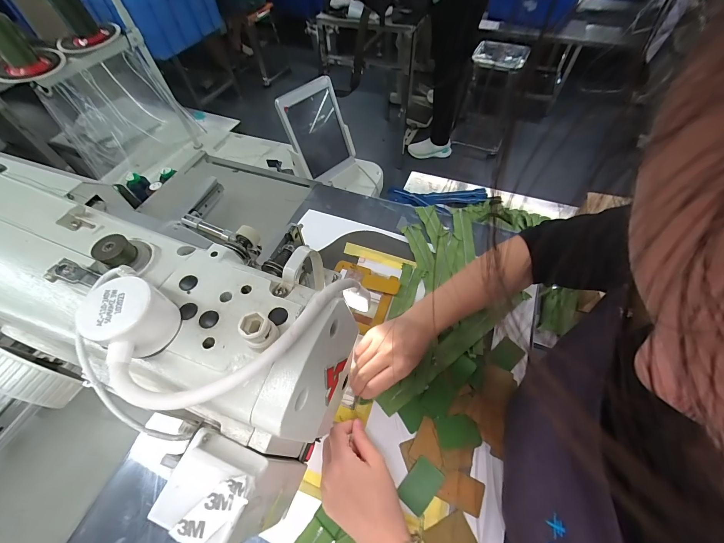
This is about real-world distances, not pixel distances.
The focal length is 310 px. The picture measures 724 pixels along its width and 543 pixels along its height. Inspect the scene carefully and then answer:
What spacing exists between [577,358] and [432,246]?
0.302 metres

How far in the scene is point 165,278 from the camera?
0.716 ft

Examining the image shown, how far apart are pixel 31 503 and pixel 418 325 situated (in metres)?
0.515

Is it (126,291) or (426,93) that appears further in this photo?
(426,93)

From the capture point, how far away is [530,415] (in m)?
0.321

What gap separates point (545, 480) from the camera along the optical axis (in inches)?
10.57

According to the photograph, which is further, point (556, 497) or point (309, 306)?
point (556, 497)

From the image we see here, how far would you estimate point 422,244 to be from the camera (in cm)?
55.0

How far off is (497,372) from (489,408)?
0.051 meters

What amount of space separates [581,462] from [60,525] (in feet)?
1.802

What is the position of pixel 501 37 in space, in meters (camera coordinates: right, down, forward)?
(0.816, -1.376, 1.792)

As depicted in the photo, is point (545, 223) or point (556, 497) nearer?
point (556, 497)

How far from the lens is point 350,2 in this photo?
4.864 ft

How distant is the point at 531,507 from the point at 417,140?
201.6cm

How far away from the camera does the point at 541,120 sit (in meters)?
1.988

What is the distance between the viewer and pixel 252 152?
0.942 metres

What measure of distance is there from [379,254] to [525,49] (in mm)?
1862

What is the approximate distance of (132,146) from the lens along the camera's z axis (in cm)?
86.5

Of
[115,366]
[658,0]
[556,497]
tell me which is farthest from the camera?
[658,0]

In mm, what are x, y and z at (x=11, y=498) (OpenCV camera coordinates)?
(-429, 278, 374)

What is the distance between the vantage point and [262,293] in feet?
0.683

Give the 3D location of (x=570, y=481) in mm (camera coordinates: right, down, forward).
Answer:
(170, 171, 248)

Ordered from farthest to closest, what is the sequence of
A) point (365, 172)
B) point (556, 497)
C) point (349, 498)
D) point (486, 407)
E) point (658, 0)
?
1. point (658, 0)
2. point (365, 172)
3. point (486, 407)
4. point (349, 498)
5. point (556, 497)
